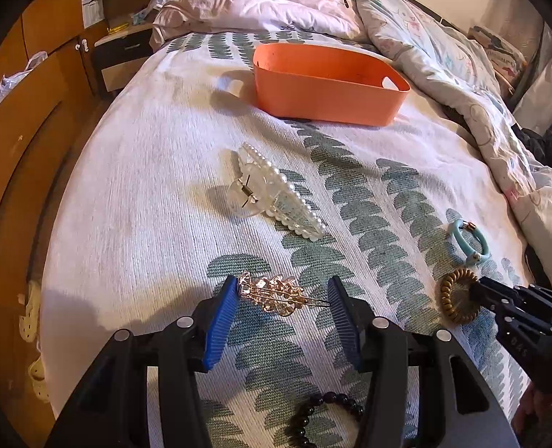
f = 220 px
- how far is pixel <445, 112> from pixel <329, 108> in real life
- Somewhere around 39.2 cm.
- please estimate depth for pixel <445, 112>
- It's about 36.8 cm away.
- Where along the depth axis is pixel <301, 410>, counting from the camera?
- I'd estimate 11.0 cm.
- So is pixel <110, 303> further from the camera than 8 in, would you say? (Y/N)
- N
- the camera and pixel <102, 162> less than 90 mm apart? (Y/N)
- N
